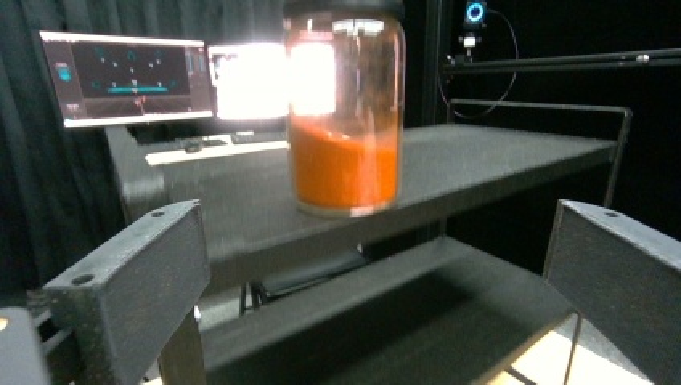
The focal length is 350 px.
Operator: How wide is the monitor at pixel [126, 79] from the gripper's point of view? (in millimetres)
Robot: ~395 millimetres
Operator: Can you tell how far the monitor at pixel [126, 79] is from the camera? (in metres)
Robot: ~1.673 metres
